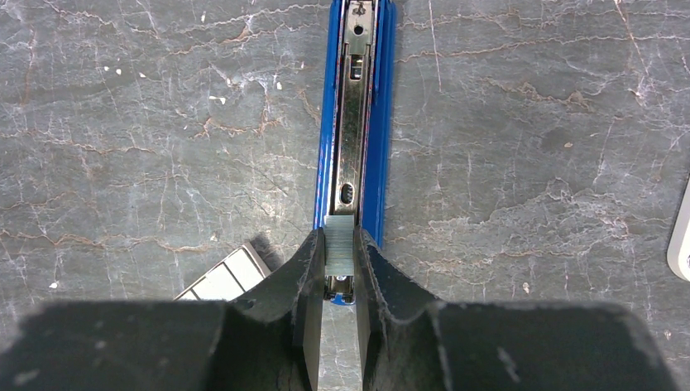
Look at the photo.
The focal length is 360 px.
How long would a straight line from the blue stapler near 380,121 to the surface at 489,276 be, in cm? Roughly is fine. 10 cm
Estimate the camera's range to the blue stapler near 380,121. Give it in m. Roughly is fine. 0.17 m
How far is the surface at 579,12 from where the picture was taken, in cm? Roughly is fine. 17 cm
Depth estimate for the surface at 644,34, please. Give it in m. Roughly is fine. 0.17 m
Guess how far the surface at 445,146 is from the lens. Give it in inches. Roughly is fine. 7 in
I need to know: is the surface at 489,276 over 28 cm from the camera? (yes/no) No
